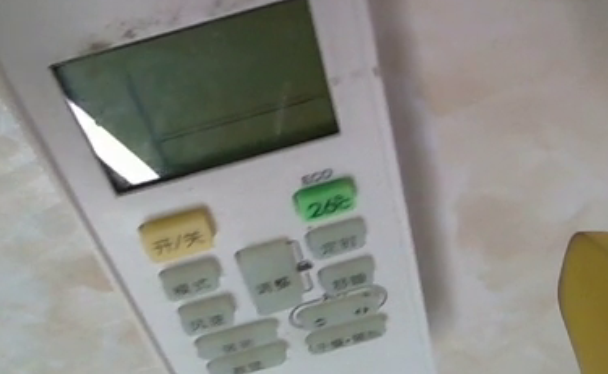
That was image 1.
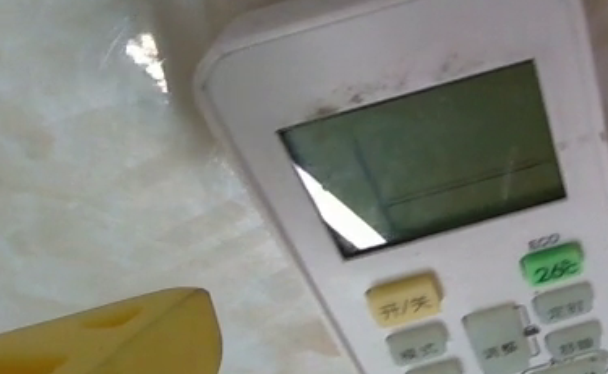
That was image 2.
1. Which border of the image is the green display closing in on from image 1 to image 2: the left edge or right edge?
right edge
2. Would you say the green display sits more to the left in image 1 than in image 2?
yes
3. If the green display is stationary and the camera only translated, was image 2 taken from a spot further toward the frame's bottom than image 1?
no
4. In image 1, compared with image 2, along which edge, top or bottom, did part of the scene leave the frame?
top
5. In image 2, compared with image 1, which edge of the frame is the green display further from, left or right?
left
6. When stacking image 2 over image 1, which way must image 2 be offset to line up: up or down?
up
